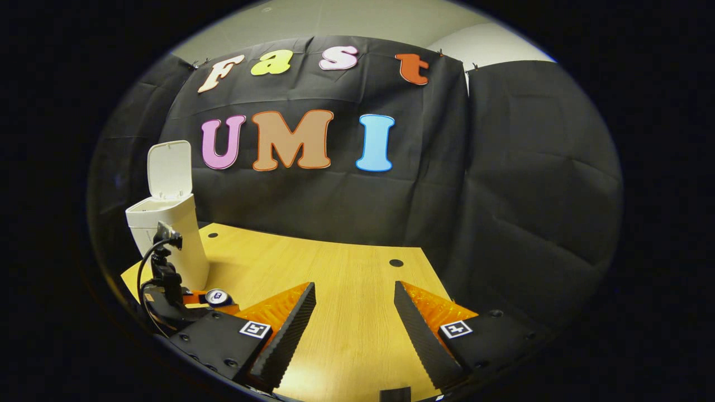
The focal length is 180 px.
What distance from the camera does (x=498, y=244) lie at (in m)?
0.56

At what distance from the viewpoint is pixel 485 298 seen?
1.857ft

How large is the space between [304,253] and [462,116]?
39.83 inches

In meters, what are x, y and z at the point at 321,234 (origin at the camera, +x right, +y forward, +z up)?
(-0.133, 0.829, -0.081)

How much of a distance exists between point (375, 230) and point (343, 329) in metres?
0.55

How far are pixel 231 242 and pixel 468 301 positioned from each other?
1.13 meters

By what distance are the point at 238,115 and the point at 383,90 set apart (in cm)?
68.7

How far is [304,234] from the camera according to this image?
830 millimetres

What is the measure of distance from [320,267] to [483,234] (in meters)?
0.69

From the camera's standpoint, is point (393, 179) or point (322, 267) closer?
point (322, 267)

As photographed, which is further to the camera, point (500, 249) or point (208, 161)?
point (208, 161)

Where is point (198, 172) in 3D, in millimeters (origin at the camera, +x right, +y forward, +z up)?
(-818, 699, 277)

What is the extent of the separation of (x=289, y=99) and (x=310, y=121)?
17.4 cm

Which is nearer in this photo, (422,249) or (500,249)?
(500,249)

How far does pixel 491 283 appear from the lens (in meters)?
0.56

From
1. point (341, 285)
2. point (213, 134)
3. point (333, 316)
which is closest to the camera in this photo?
point (333, 316)

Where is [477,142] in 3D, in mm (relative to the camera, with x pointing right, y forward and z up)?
(597, 646, 409)

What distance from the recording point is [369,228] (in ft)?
2.68

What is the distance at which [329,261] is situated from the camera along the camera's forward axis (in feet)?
2.10

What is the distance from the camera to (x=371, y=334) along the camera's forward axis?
327 mm

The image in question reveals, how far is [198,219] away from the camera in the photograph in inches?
31.61

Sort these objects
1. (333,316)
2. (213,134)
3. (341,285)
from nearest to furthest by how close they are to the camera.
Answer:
(333,316) → (341,285) → (213,134)

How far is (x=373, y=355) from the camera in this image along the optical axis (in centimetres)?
26.5
